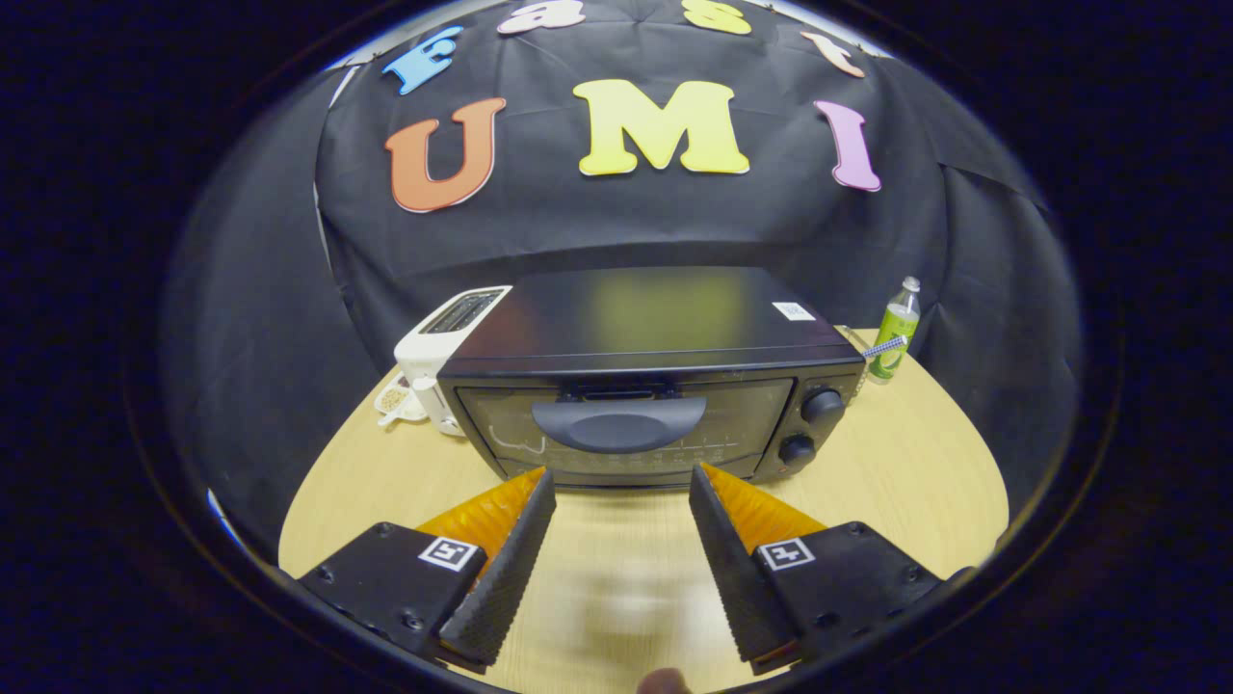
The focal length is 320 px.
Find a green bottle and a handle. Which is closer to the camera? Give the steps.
Green bottle: pixel (879, 372), depth ≈ 38.8 cm
Handle: pixel (614, 425), depth ≈ 18.3 cm
Compare the depths: 18.3 < 38.8
Answer: handle
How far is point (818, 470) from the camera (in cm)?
28.9
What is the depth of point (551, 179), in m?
0.51
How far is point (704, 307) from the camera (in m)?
0.26
